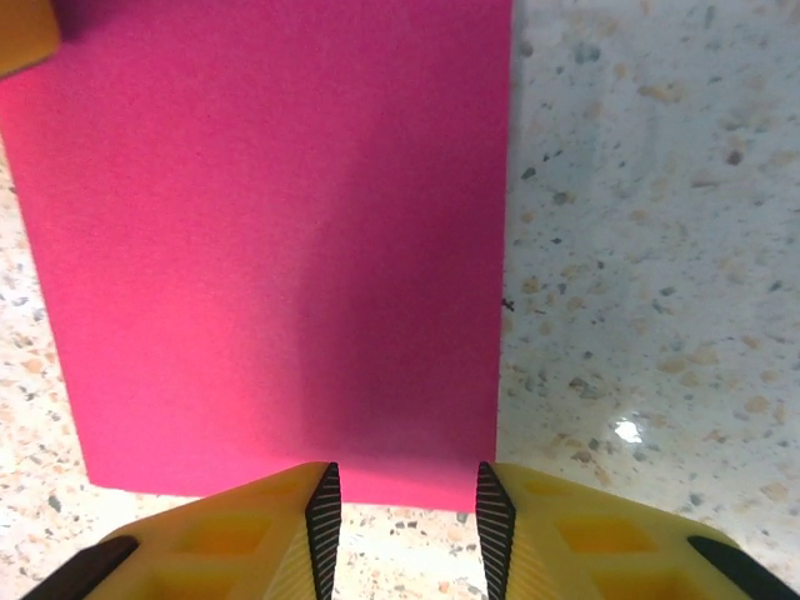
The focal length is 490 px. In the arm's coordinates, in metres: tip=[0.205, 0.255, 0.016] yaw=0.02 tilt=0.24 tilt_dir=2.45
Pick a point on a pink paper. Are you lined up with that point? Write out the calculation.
Pink paper: pixel (263, 184)
Spot straight below the gripper: (416, 459)
Gap right in the image ≈ -0.027 m
Gap up in the image ≈ 0.056 m
Image right, in the arm's axes = (cos(yaw), sin(yaw)) = (cos(0.02), sin(0.02)) = (1.000, 0.020)
Image up, in the arm's axes = (-sin(yaw), cos(yaw)) = (-0.020, 1.000)
Move = gap right × image right + gap up × image up = -0.027 × (1.000, 0.020) + 0.056 × (-0.020, 1.000) = (-0.028, 0.055) m
New position = tip + move = (0.205, 0.255) + (-0.028, 0.055) = (0.177, 0.310) m
Distance to move = √((-0.028)² + 0.055²) = 0.062 m
Lined up (within 0.02 m)? 0.062 ≥ 0.02, so no
